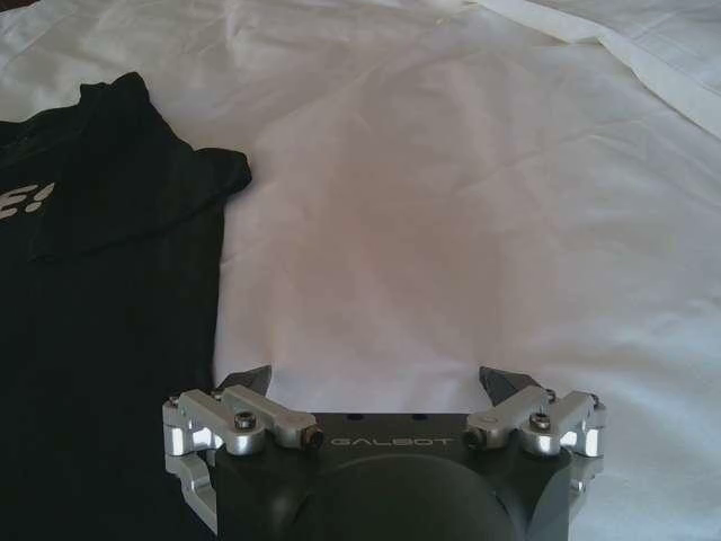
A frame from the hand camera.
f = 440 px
Give me the range from the camera to the sheet @ (474,203).
Approx. 11.0 in
Give me the range from the camera to the spot at pixel (259,334).
Approx. 9.6 in
Give me the range from the camera to the spot at pixel (303,166).
Approx. 13.1 in
Give me the range from the camera to the spot at pixel (453,87).
Approx. 15.0 in
